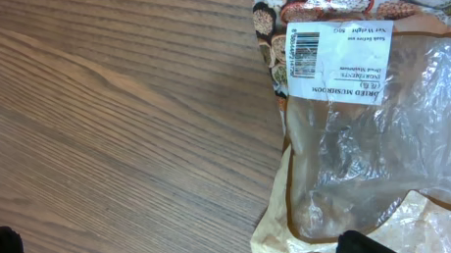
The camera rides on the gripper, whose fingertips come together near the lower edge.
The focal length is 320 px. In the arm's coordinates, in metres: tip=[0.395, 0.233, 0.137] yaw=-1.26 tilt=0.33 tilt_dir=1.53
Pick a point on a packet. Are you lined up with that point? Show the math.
Packet: pixel (378, 43)
Where the gripper would land: (248, 119)
Offset right in the picture ≈ 0.062 m
Offset up in the picture ≈ 0.056 m
Picture right, in the arm's axes = (cos(yaw), sin(yaw)) = (cos(-1.26), sin(-1.26)) = (0.306, -0.952)
Picture up, in the arm's axes = (-sin(yaw), cos(yaw)) = (0.952, 0.306)
Move = offset right × picture right + offset up × picture up = 0.062 × (0.306, -0.952) + 0.056 × (0.952, 0.306) = (0.072, -0.042) m
Target = tip + move = (0.395, 0.233) + (0.072, -0.042) = (0.467, 0.191) m
Distance to move = √(0.072² + (-0.042)²) = 0.083 m
Lined up (within 0.02 m)? 0.083 ≥ 0.02, so no
